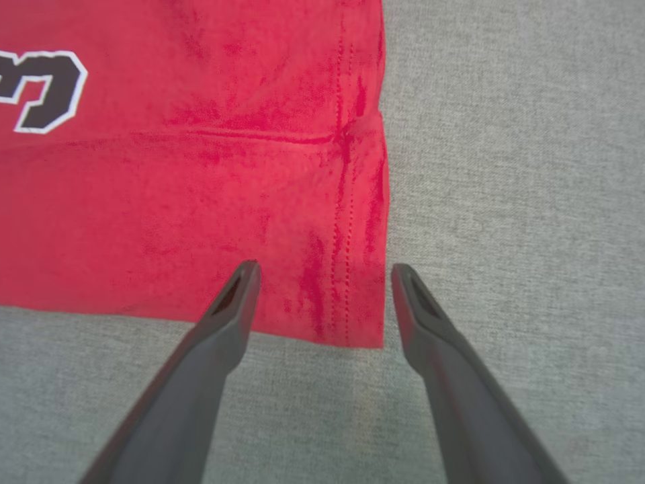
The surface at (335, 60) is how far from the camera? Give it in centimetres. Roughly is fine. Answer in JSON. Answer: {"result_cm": 14}
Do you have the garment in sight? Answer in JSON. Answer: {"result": true}
